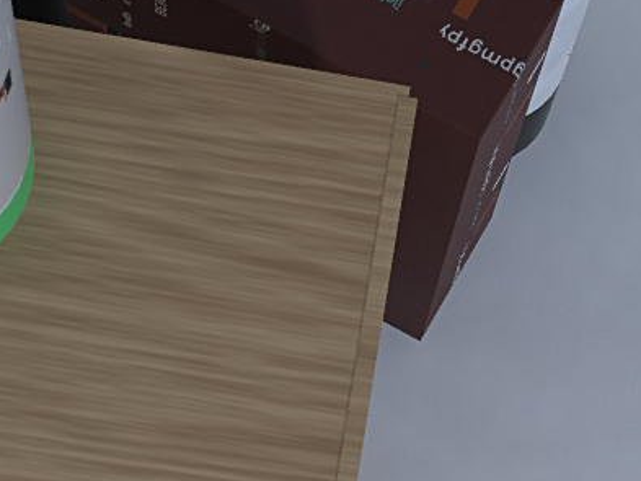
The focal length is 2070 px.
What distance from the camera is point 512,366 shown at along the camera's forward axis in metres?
0.857

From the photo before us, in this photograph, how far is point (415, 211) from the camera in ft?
2.472

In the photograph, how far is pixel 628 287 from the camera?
873 millimetres

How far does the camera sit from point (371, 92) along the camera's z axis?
0.566 metres

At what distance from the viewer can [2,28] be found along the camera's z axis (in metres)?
0.466

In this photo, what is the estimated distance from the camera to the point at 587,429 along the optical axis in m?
0.848

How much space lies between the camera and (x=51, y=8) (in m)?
0.826

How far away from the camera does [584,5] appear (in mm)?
797
